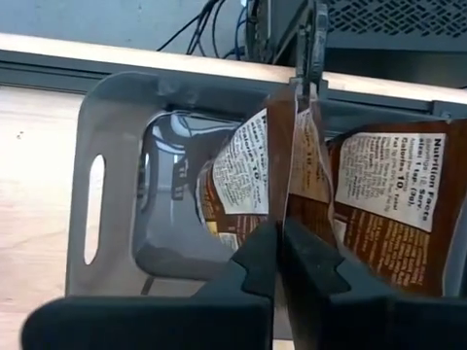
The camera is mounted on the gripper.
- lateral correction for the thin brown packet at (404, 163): right
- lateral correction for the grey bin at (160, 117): left
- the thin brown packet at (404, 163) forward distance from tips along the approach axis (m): 0.04
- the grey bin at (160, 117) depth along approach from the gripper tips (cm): 12
